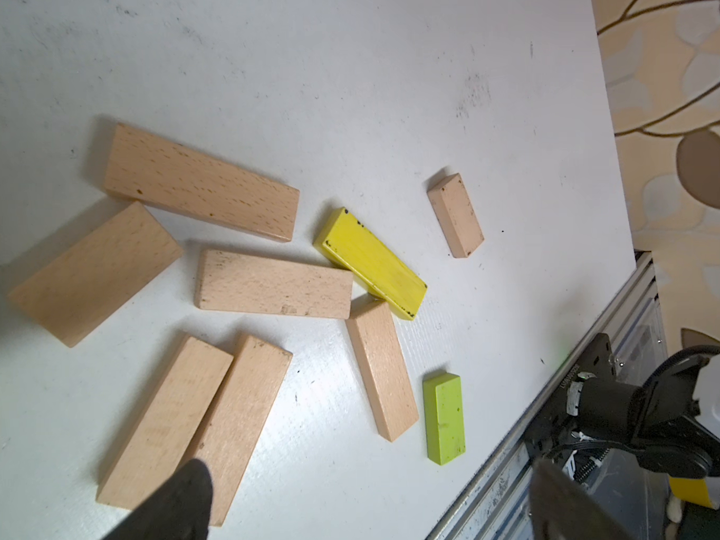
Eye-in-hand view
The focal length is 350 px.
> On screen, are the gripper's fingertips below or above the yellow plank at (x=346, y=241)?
below
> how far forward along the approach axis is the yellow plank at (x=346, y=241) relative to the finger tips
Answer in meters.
~0.145 m
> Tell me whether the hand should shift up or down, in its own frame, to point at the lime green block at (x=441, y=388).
down
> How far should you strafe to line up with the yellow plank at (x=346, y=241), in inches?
left 0.6 in
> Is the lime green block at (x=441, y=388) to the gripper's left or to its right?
right
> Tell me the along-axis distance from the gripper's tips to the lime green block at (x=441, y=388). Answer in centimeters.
~14.4 cm
